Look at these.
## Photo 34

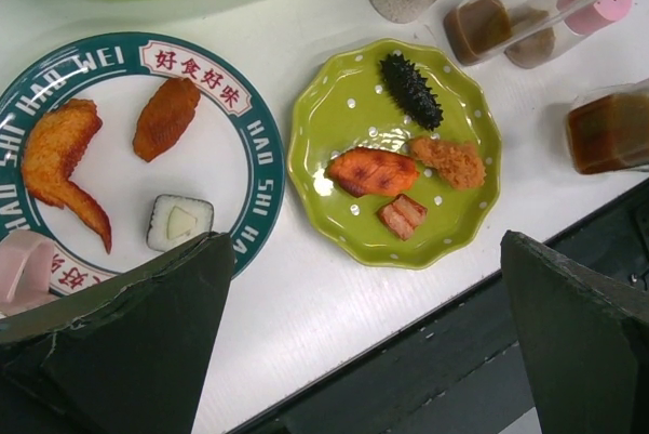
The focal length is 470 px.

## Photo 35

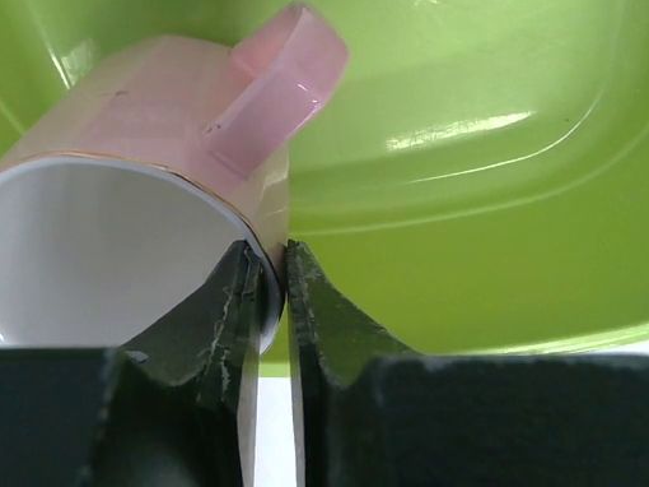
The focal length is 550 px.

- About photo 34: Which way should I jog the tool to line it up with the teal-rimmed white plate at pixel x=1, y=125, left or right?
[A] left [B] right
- A
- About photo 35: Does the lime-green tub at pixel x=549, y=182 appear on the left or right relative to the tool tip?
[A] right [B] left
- A
